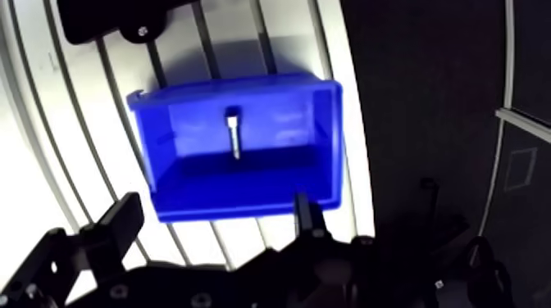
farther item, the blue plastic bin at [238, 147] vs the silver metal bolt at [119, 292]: the blue plastic bin
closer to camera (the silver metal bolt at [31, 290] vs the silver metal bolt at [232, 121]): the silver metal bolt at [31, 290]
